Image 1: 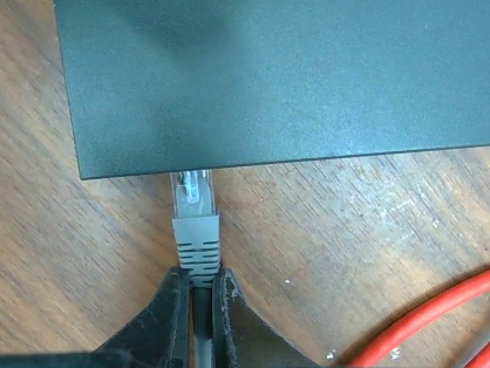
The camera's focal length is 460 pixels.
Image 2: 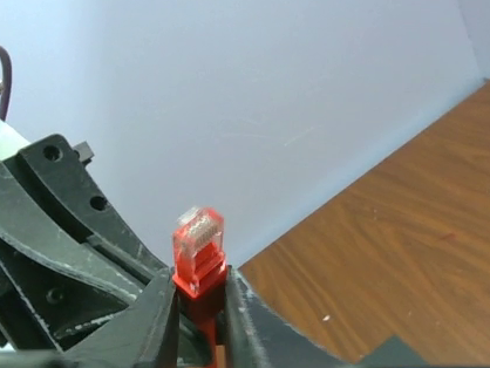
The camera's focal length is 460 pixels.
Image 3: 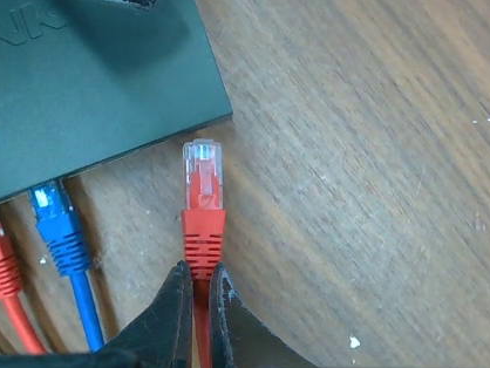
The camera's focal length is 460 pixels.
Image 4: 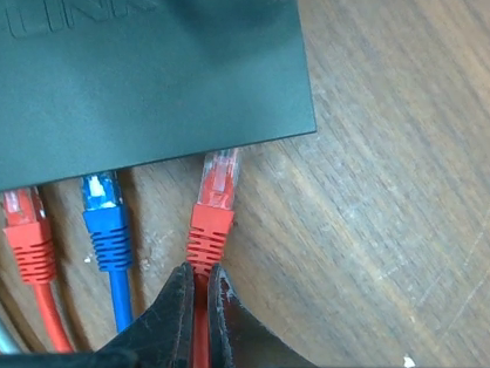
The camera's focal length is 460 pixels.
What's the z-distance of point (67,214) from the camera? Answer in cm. 16.7 cm
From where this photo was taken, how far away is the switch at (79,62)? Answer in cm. 13.4 cm
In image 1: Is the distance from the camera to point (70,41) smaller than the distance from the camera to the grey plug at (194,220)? yes
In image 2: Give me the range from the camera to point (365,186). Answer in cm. 80.2 cm
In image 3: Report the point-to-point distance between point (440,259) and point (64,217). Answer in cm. 14.0 cm
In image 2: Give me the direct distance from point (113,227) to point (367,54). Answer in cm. 70.2 cm
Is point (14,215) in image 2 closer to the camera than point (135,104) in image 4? no
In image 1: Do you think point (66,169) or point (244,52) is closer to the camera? point (244,52)
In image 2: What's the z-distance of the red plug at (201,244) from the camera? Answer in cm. 11.5 cm
